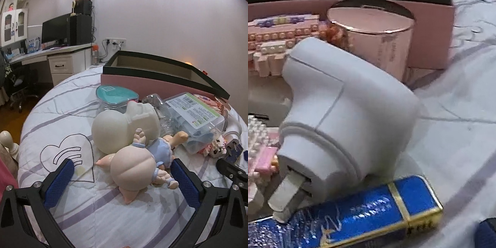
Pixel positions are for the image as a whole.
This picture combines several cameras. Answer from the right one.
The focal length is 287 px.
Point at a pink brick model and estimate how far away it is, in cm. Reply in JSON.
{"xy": [272, 41], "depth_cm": 12.6}
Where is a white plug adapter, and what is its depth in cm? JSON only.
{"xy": [346, 120], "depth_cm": 9.7}
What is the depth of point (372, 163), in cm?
10.2
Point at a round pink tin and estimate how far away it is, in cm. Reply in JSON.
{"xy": [374, 36], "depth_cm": 12.6}
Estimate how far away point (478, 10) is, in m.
0.249
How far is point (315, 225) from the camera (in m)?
0.097
